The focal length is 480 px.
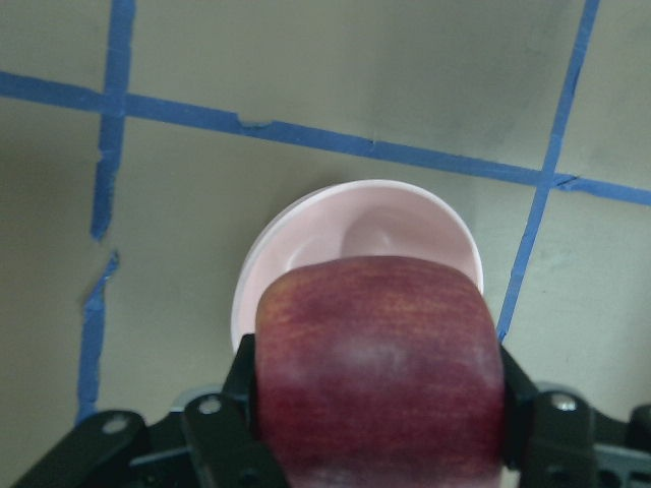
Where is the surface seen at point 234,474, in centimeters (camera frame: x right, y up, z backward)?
(-1.6, -3.8, -7.9)

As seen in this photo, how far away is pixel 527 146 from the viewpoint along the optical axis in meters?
0.279

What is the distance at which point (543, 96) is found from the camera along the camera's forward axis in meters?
0.273

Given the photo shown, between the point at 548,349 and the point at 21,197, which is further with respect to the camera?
the point at 548,349

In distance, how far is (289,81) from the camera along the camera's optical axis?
228mm

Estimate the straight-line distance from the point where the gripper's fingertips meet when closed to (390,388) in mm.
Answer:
40

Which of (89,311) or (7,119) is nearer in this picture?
(7,119)

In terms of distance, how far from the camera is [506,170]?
0.916ft

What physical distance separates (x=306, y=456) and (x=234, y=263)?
0.140 metres

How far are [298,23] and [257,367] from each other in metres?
0.165

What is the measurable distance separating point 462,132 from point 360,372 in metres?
0.183

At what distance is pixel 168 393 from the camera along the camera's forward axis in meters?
0.252

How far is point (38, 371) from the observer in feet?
0.748

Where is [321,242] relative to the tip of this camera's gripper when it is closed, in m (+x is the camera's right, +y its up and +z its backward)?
(-0.018, 0.038, -0.093)

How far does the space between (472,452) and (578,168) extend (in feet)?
0.766

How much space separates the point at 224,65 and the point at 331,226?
0.306 ft

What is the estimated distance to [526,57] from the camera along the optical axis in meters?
0.263

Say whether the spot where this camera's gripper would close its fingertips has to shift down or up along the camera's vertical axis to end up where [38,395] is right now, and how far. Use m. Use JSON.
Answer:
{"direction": "down", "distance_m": 0.037}

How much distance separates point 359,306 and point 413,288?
0.016m

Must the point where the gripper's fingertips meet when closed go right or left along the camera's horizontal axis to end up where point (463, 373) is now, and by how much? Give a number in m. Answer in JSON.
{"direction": "right", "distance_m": 0.022}

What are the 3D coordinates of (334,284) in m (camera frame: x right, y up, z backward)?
(0.000, -0.012, -0.133)

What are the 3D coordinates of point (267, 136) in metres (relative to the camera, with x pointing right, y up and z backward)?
(-0.032, 0.051, -0.231)

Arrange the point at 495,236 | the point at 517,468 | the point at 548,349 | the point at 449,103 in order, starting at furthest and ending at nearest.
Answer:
the point at 548,349 > the point at 495,236 > the point at 449,103 > the point at 517,468

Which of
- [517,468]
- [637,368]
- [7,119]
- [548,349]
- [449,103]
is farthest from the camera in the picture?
[637,368]

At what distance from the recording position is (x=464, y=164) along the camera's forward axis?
26.9 cm

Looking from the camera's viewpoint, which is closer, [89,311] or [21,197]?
[21,197]

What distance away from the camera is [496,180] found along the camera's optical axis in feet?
0.915
